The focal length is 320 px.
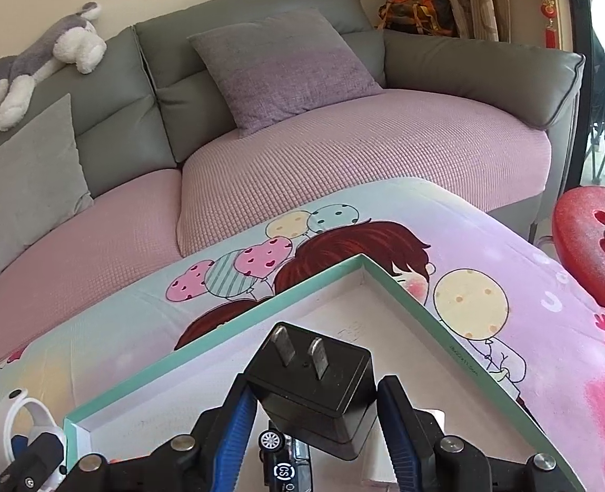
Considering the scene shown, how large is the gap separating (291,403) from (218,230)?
39.0 cm

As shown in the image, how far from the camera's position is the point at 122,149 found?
2.603 ft

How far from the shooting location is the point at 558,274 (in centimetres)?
21.9

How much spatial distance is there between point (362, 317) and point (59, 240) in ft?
2.279

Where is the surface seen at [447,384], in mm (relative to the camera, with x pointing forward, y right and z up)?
(178, 93, -86)

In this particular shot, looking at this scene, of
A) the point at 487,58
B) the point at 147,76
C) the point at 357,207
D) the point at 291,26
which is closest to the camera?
the point at 357,207

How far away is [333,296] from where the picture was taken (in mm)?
255

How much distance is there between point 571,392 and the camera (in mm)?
138

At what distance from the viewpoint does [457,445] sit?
0.065m

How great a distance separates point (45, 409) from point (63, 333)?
9.90 inches

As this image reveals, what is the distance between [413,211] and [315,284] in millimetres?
153

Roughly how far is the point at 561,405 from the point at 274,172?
0.472 metres

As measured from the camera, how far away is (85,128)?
2.560 feet

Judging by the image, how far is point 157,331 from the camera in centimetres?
28.5

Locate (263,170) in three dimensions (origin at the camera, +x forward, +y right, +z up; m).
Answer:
(0.518, -0.063, 0.123)

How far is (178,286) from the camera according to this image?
1.091ft

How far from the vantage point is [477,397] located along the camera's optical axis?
15.9 centimetres

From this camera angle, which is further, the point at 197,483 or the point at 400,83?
the point at 400,83

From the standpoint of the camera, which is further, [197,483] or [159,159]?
[159,159]

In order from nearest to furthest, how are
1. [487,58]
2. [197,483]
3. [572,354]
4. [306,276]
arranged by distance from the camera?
[197,483] < [572,354] < [306,276] < [487,58]

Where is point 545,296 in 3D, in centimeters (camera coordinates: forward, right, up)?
(20.2, 19.2, -3.2)

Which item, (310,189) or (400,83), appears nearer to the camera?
(310,189)

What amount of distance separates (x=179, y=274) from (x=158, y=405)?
0.168 meters
